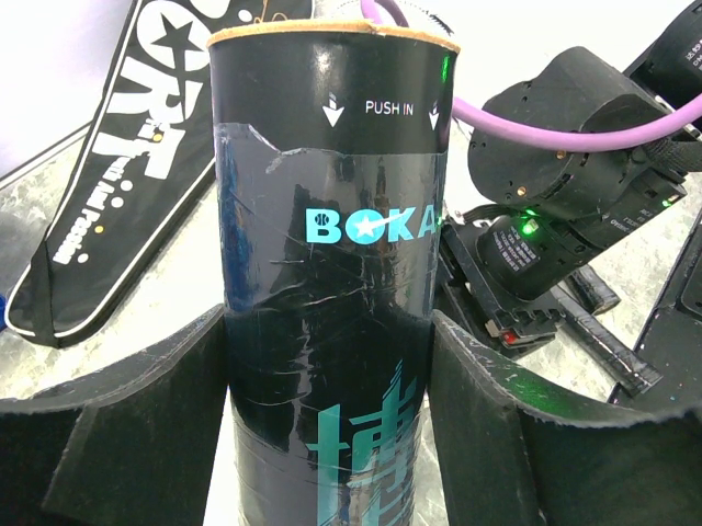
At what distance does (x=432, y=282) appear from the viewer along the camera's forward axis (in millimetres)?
123

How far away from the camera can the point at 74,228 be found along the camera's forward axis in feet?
1.557

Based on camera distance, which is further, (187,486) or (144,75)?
(144,75)

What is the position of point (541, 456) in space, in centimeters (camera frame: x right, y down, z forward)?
(2.6, 2.6, 5.8)

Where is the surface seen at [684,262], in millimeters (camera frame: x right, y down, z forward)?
(338, -3, 428)

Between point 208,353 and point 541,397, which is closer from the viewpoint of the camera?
point 541,397

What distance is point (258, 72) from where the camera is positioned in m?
0.093

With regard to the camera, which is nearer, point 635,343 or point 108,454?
point 108,454

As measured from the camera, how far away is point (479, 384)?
8.5cm

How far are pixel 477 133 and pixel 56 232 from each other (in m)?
0.467

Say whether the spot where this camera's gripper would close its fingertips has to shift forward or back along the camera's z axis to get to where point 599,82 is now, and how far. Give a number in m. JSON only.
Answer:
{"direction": "forward", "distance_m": 0.021}

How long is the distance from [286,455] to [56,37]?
0.676 meters

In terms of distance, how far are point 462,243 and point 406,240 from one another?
7.14 inches

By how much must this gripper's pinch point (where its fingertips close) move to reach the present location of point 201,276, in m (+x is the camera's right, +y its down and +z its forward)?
(-0.153, -0.006, 0.312)

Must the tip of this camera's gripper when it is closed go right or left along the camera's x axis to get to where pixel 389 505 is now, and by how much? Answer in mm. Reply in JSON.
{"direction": "right", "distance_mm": 18}

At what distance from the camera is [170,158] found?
534 mm

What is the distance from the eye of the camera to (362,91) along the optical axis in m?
0.091

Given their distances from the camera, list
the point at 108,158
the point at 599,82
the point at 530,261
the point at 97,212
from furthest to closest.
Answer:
the point at 108,158
the point at 97,212
the point at 530,261
the point at 599,82

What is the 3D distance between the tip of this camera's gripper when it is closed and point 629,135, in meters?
0.145

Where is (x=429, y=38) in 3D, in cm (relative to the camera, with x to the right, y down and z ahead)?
(1.8, -5.1, 9.5)

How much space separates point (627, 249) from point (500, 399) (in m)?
0.455

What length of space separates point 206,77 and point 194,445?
2.002ft

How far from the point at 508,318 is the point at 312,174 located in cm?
19.7

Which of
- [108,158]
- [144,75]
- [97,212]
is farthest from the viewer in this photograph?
[144,75]

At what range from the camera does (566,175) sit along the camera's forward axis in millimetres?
182

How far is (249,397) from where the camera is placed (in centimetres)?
11.8

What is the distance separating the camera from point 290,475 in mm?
116
